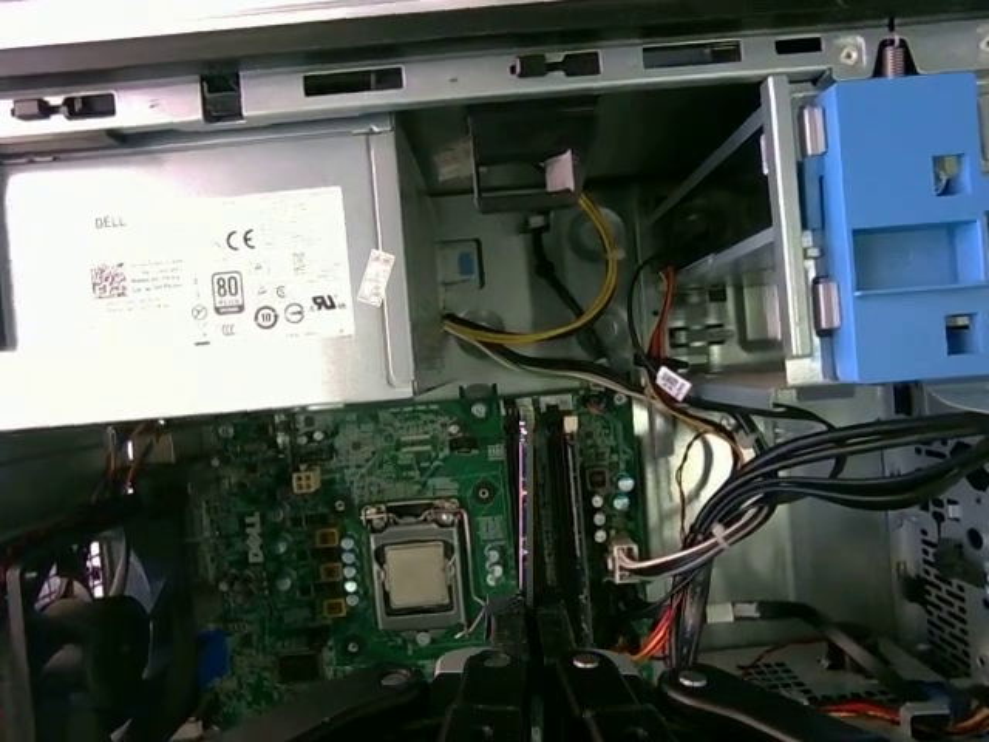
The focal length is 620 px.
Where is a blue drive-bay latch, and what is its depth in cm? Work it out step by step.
Location: (897, 231)
Endpoints: (888, 79), (910, 378)
Apparent size = sqrt((910 - 888)^2 + (378 - 79)^2) = 300 px
Real size ≈ 8.0 cm
Distance from the camera = focal length * real size / apparent size = 620 * 8.0 / 300 = 16.5 cm
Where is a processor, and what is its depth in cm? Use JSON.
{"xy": [413, 575], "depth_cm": 31.1}
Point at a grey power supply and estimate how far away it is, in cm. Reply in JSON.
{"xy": [203, 292], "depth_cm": 17.5}
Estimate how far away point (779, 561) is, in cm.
33.6
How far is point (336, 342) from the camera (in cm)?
17.5
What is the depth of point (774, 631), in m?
0.33
